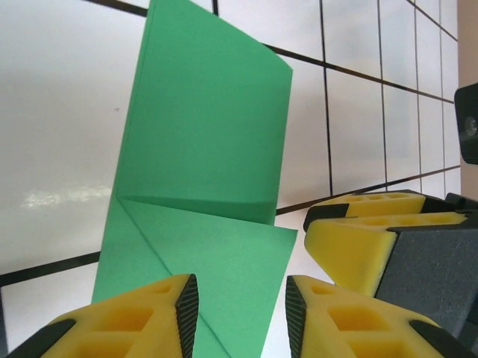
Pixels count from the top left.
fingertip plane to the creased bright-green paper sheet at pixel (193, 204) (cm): 5
